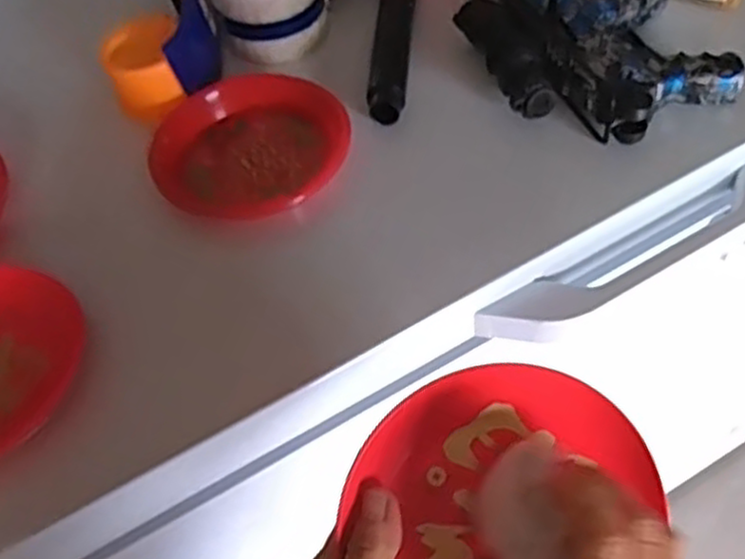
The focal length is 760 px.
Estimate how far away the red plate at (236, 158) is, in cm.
56.3
